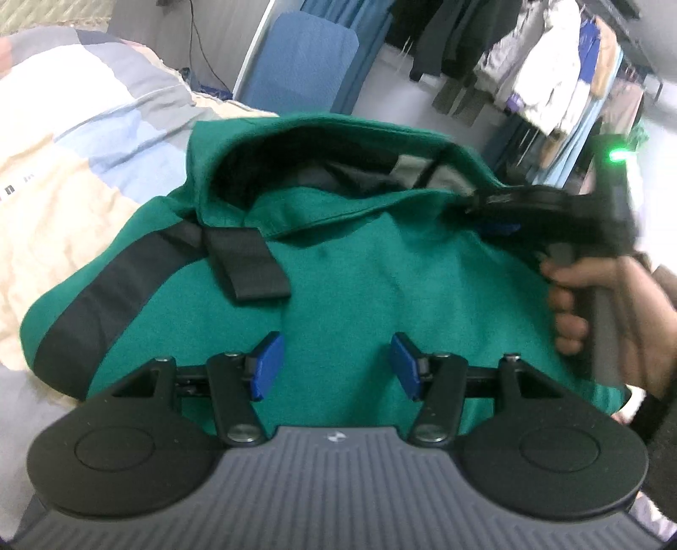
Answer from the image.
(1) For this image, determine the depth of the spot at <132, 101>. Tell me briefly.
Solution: The estimated depth of the spot at <132, 101> from the camera is 14.0 inches.
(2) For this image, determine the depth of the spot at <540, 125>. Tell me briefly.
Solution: The estimated depth of the spot at <540, 125> from the camera is 43.1 inches.
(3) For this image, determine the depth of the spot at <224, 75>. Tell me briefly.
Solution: The estimated depth of the spot at <224, 75> from the camera is 41.8 inches.
